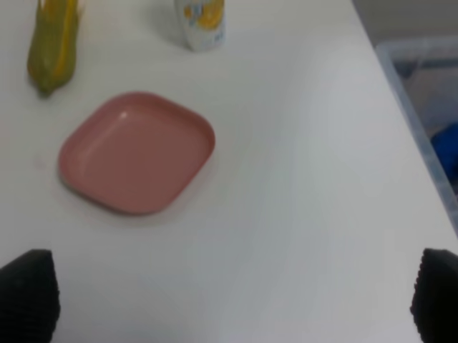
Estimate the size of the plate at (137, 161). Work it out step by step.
True size ≈ 13.3 cm
Opposite edges: (94, 201), (175, 103)
Size in the image = √((175 − 94)² + (201 − 103)²) = 127 px
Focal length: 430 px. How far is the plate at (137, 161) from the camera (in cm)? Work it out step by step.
Depth = focal length × true size ÷ size in the image = 430 × 13.3 ÷ 127 = 45.0 cm
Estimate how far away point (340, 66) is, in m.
0.52
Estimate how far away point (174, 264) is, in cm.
38.5
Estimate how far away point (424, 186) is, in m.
0.43
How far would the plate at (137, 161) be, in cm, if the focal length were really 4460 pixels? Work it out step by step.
Depth = focal length × true size ÷ size in the image = 4460 × 13.3 ÷ 127 = 467.1 cm
